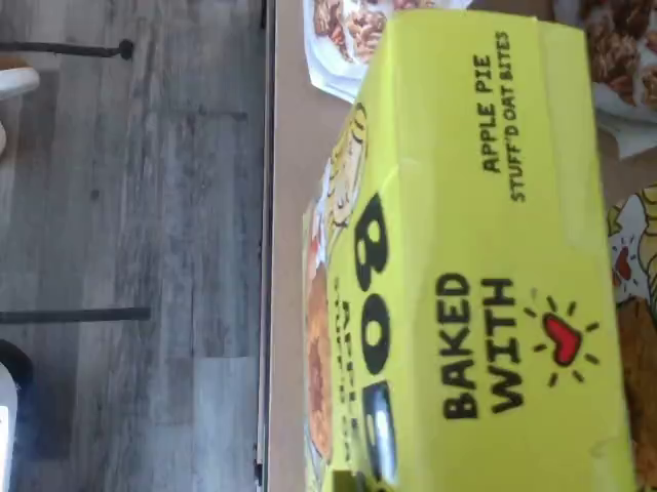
Question: How far away from the viewer does the surface at (641, 217) sit (centimetres)?
Answer: 22.6cm

Question: Which has the lower depth value, the surface at (594, 51) or the surface at (80, 167)?
Answer: the surface at (594, 51)

Question: camera to the surface at (396, 263) distance pls
(Unit: centimetres)
Answer: 13.0cm

Question: In terms of depth, which comes first from the camera: the surface at (632, 68) or the surface at (118, 172)?
Answer: the surface at (632, 68)

Question: Guess how far the surface at (584, 22) is from the lens. (Unit: centimetres)
Answer: 30.2cm

